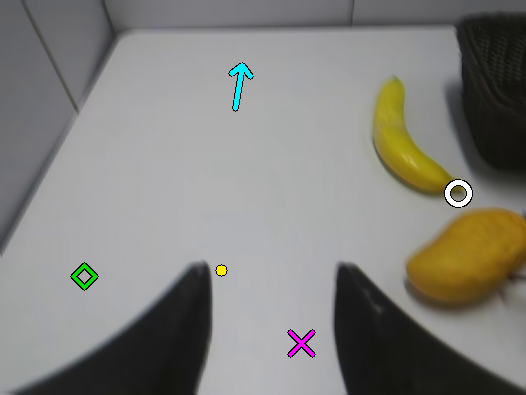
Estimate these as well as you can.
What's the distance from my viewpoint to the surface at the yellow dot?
Close to 399mm.
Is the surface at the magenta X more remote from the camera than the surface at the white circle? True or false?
False
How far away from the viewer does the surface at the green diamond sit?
Roughly 395mm.
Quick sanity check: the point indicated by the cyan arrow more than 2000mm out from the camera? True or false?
False
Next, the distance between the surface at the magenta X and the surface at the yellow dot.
Close to 102mm.
